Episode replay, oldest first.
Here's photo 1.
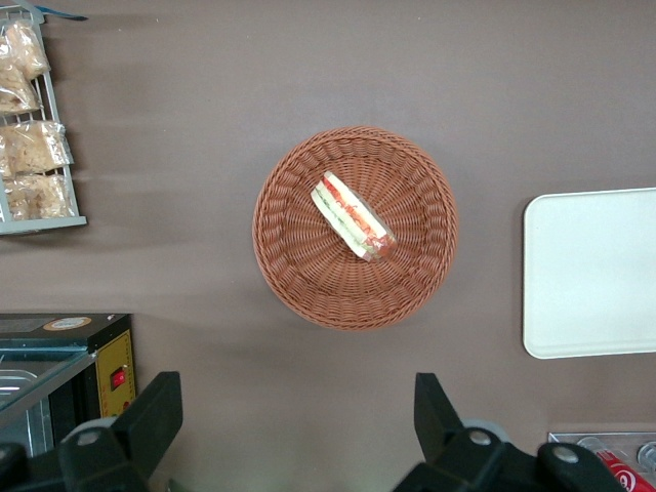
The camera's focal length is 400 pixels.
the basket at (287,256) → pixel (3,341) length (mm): 400
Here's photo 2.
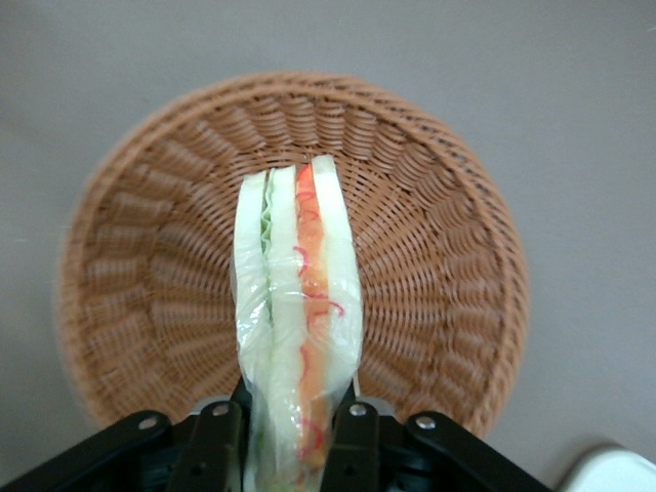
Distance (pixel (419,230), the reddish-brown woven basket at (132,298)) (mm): 209
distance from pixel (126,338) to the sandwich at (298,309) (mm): 194
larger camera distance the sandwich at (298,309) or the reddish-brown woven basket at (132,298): reddish-brown woven basket
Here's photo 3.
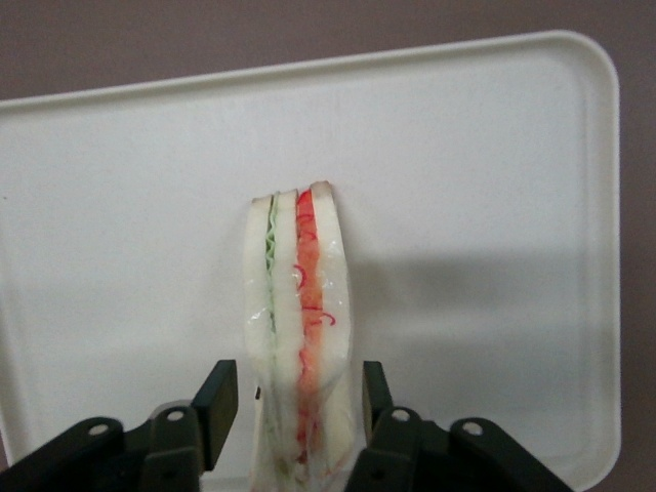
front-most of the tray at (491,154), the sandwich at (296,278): sandwich
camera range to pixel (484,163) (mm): 225
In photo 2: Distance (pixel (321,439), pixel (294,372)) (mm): 22
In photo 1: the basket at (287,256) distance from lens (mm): 616
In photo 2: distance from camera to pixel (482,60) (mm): 284
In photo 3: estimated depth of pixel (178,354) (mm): 248
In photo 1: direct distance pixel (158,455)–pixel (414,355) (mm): 569
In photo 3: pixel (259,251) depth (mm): 192
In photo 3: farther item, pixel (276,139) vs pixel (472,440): pixel (276,139)
